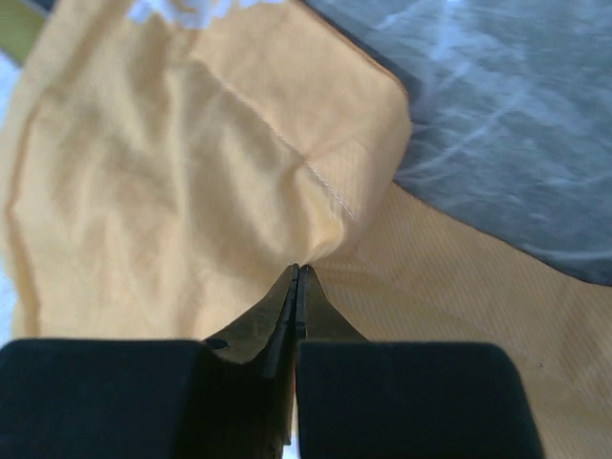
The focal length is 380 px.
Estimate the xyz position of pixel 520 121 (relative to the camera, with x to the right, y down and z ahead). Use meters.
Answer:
(0.084, -0.043, 0.151)

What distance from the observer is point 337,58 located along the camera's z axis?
162 millimetres

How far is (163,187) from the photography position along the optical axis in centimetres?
19.4

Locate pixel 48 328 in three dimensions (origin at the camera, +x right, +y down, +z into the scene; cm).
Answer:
(-17.0, 6.4, 23.8)

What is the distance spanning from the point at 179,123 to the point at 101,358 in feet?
0.568

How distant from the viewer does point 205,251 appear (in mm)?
181

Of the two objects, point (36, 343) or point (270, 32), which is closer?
point (36, 343)

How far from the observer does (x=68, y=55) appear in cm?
20.6

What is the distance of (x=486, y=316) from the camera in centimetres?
15.9

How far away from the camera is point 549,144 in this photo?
0.150m

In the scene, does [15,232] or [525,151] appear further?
[15,232]

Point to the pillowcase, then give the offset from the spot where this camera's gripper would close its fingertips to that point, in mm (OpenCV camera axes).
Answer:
(192, 183), offset (-54, -40, 35)

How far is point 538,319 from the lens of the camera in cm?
15.6

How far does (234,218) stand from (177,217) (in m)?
0.034

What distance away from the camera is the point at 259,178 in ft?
0.561

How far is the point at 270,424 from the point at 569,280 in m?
0.148

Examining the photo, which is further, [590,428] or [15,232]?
[15,232]

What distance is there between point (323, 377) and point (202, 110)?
176 mm
